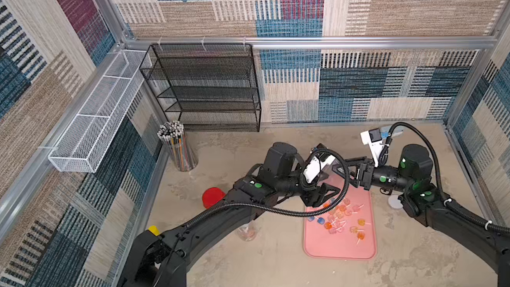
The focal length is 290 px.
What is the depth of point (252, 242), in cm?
92.8
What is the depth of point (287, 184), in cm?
68.1
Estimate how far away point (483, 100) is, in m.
1.058
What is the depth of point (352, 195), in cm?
100.8
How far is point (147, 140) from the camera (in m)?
1.114
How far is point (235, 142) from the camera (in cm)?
117.9
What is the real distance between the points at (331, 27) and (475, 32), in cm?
48.0
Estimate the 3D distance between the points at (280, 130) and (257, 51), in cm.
34.0
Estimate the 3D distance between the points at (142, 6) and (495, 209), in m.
1.309
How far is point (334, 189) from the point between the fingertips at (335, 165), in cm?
6.7
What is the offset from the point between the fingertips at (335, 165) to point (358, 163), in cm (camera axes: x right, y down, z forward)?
4.7, -0.8, -6.5
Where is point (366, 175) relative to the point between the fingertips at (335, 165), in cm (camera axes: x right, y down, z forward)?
6.5, 2.0, -7.3
